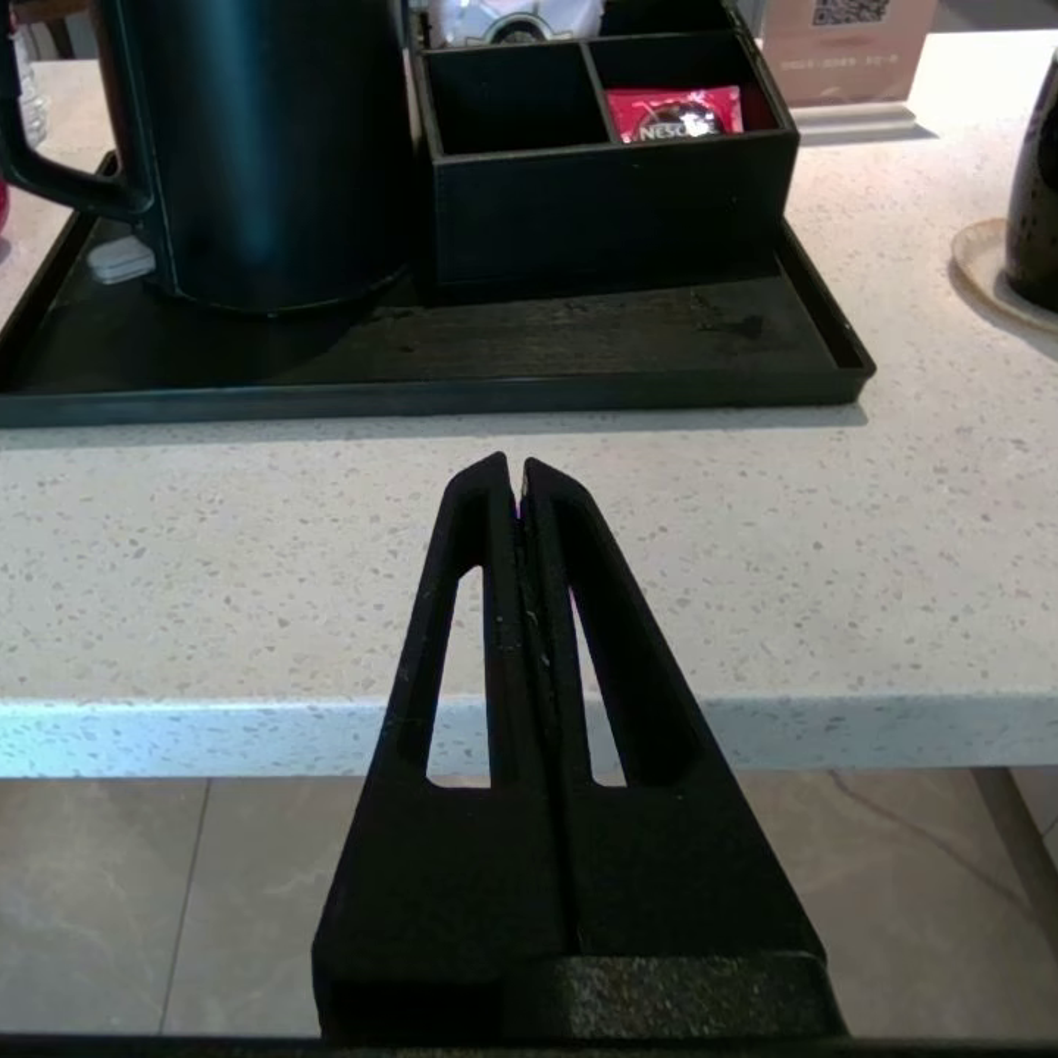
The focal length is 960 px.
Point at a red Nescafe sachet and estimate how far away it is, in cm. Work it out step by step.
Location: (657, 112)
Opposite edges: (613, 115), (741, 112)
Apparent size = √((741 - 613)² + (115 - 112)²) = 128 px
Actual size ≈ 6.2 cm
Depth = focal length · actual size / apparent size = 960 · 6.2 / 128 = 46.5 cm
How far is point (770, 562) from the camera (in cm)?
32.2
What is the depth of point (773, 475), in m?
0.352
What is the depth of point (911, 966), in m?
1.038
